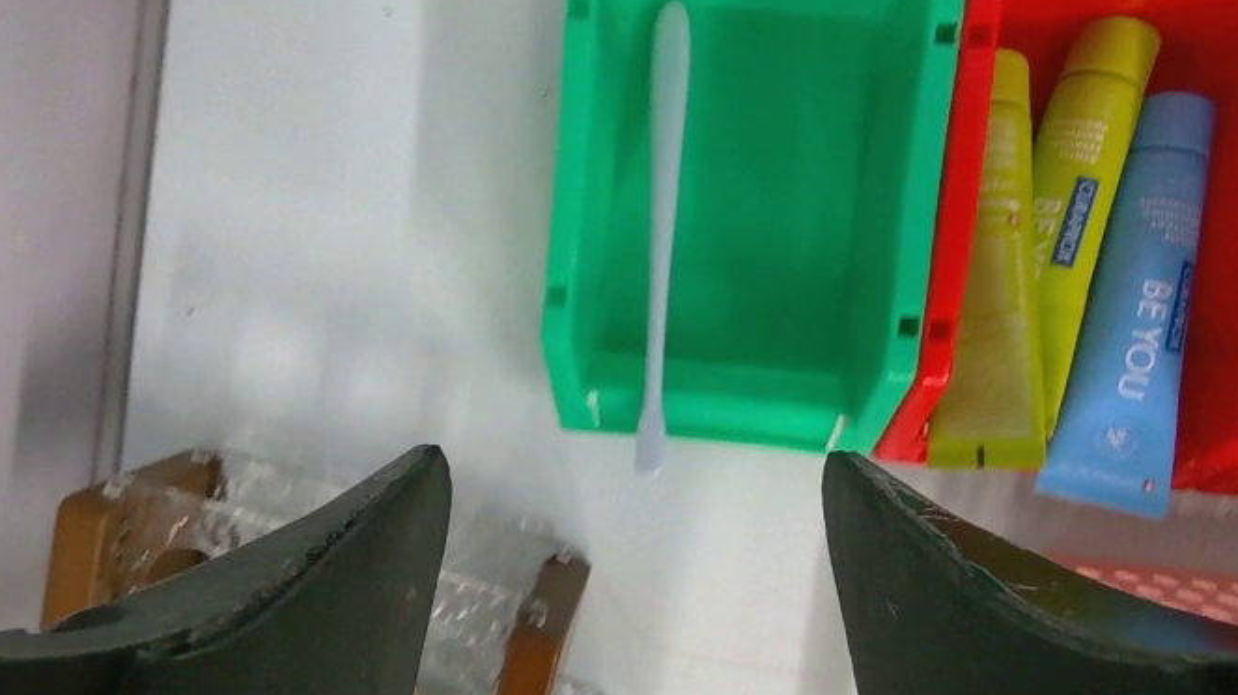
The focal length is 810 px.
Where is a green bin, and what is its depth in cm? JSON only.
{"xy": [561, 200], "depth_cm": 25.8}
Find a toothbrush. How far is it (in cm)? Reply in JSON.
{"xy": [661, 219], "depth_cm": 29.9}
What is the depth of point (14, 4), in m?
0.320
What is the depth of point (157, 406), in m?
0.363
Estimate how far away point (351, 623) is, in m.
0.100
